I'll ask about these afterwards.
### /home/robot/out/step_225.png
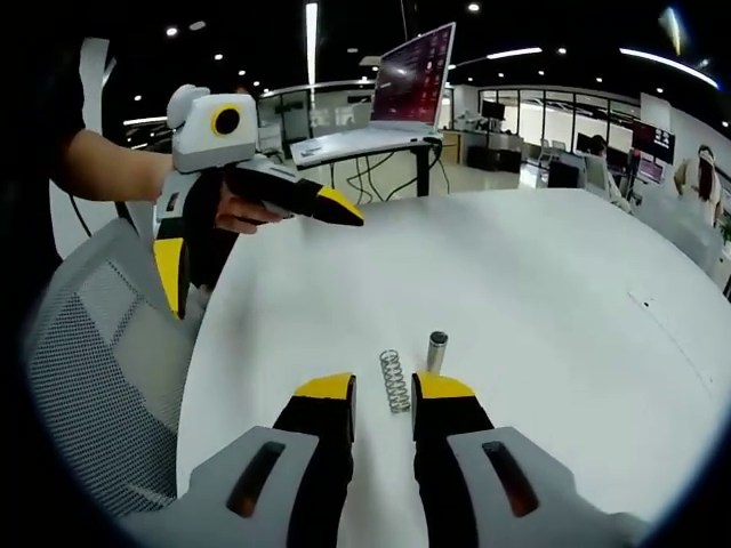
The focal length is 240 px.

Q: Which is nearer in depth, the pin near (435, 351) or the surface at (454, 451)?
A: surface at (454, 451)
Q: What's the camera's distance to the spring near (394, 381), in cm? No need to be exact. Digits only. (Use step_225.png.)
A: 17
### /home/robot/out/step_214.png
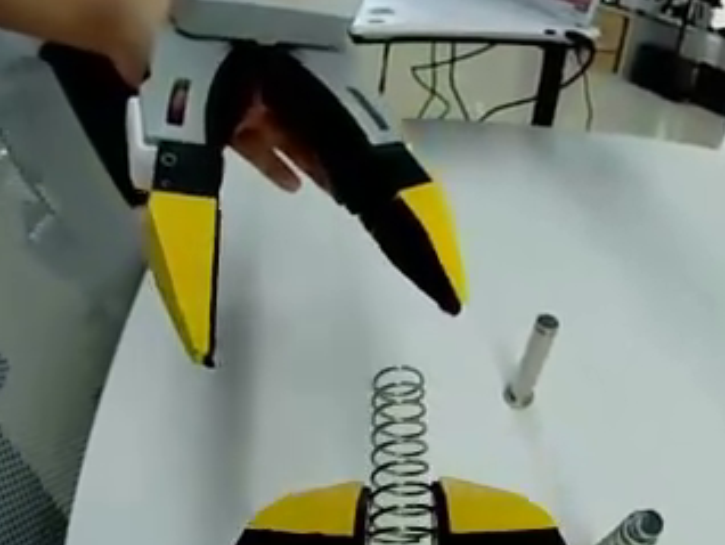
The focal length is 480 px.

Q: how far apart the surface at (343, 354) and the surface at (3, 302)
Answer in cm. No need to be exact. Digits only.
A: 20
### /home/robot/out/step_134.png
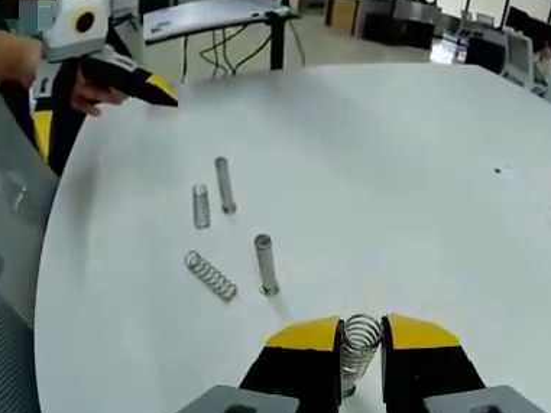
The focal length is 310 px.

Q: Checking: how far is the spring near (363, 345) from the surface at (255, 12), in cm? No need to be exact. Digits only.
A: 53
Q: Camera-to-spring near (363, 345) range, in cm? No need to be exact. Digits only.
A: 11
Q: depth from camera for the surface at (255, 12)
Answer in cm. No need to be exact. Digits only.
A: 46
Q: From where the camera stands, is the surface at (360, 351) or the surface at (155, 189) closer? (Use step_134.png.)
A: surface at (360, 351)
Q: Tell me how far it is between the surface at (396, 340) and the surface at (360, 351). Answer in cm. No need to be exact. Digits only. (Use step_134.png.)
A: 3
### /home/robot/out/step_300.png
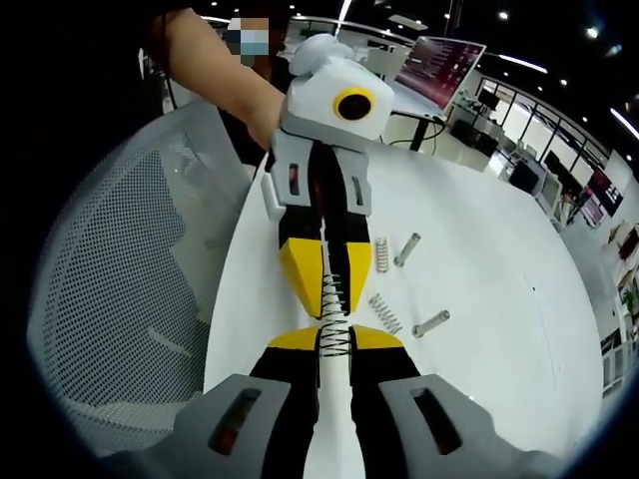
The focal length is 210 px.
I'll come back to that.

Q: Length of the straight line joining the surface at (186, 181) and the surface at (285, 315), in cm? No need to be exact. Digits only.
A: 20
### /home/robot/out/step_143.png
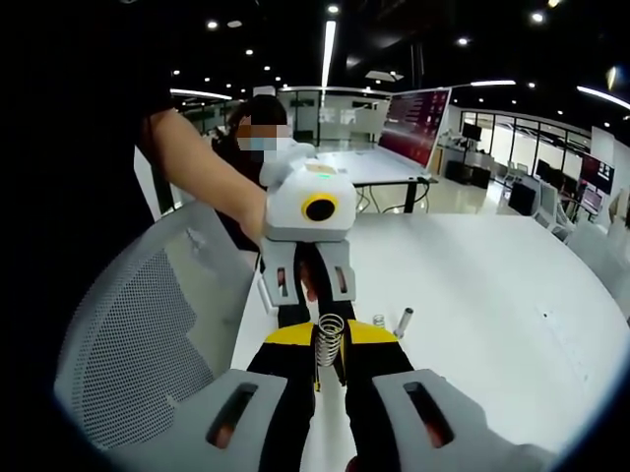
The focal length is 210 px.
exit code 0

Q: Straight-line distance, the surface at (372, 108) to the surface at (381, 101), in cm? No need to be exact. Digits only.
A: 36
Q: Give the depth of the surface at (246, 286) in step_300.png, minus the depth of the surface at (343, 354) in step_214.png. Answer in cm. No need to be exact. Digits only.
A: -5
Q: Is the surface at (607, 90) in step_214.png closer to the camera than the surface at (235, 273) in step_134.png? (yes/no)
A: no
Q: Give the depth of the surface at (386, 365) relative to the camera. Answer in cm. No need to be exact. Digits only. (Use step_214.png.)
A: 26
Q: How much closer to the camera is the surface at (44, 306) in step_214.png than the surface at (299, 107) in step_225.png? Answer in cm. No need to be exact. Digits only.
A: 433
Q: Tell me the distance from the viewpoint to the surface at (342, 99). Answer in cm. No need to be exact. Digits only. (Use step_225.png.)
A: 461
